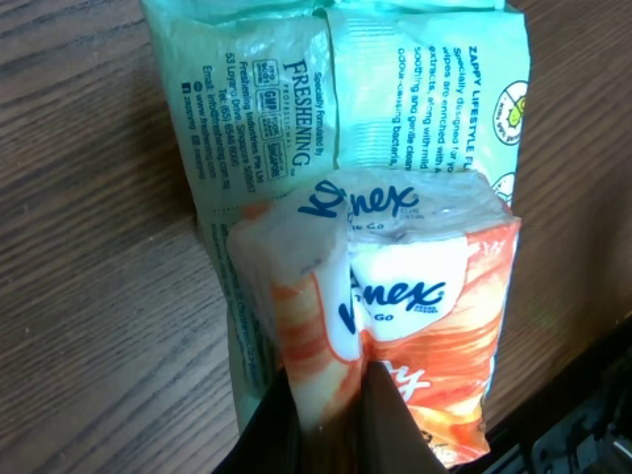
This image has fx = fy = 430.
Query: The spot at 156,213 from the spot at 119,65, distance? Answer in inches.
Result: About 2.3 inches, straight-line.
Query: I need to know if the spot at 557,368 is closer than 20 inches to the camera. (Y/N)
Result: Y
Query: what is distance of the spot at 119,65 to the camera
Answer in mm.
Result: Looks like 157 millimeters.
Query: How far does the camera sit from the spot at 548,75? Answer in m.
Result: It's 0.235 meters away.
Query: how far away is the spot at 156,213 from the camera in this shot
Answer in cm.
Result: Looks like 17.7 centimeters.
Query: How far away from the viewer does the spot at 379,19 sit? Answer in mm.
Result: Roughly 77 millimeters.
